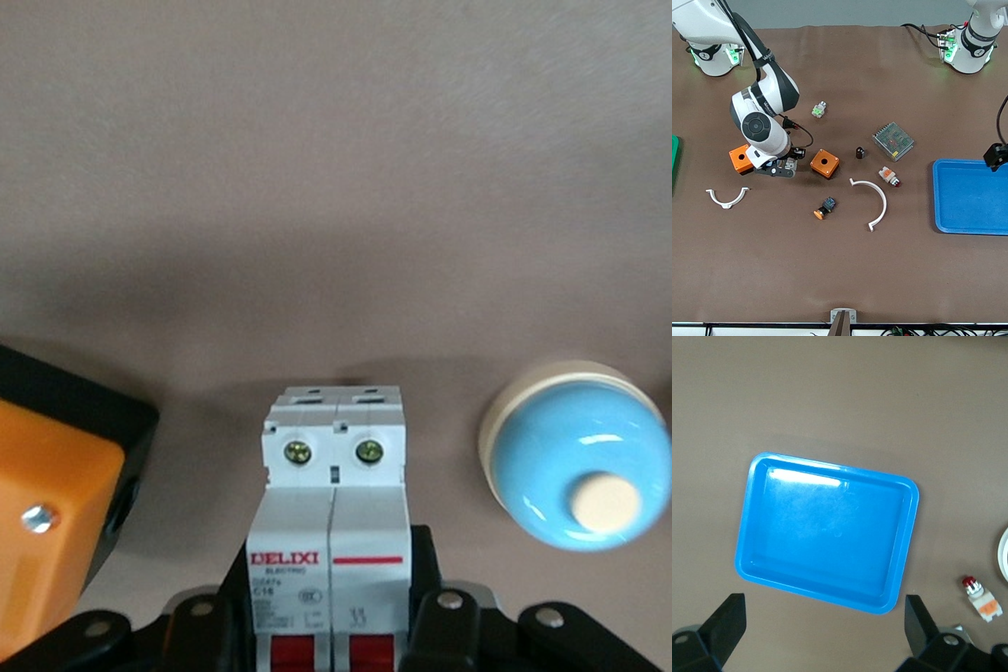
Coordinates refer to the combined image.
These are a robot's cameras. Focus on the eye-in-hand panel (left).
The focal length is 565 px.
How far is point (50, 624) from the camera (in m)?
0.165
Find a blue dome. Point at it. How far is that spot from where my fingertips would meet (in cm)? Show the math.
Where the fingertips would meet: pixel (339, 556), depth ~ 16.4 cm
Blue dome: pixel (581, 473), depth ~ 16.6 cm
Forward = object depth - fingertip depth = 16.6 - 16.4 = 0.2 cm
Right of the fingertips ~ 7.1 cm
Down from the fingertips ~ -2.4 cm
Straight-line distance = sqrt(forward**2 + right**2 + down**2) = sqrt(0.2**2 + 7.1**2 + (-2.4)**2) = 7.5 cm
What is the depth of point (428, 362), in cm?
19.6
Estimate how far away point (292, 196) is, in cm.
18.0
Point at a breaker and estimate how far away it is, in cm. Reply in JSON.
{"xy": [333, 529], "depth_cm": 12.7}
